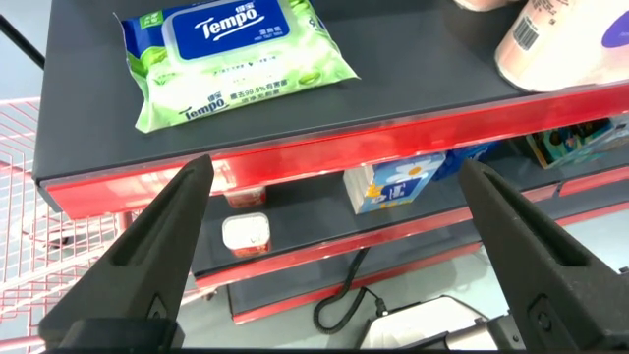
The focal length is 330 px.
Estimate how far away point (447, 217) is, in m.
0.757
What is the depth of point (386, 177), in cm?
57.2
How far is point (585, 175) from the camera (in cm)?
80.1
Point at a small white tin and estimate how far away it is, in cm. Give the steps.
Pixel: (246, 234)
Edges: (222, 239), (269, 232)
Apparent span = sqrt((269 - 222)^2 + (239 - 232)^2) = 48 px
Actual span ≈ 8.8 cm
Distance = focal length * actual span / apparent span = 330 * 8.8 / 48 = 60.5 cm
